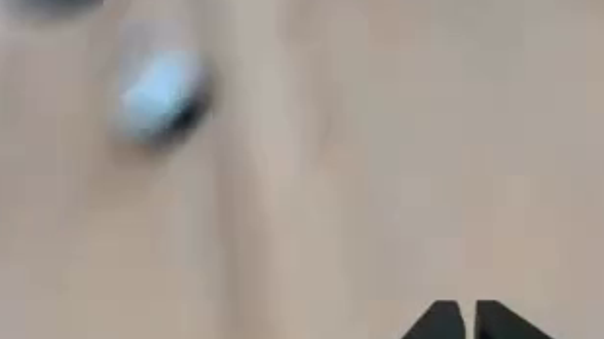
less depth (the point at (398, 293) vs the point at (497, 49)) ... The point at (398, 293)
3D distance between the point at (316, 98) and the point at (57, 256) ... 15.0cm
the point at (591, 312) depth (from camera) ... 23.8cm
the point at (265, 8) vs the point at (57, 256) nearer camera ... The point at (57, 256)
